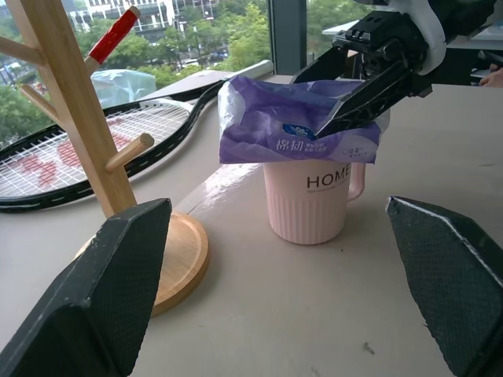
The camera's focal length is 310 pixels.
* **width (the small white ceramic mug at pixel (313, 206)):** 69 mm
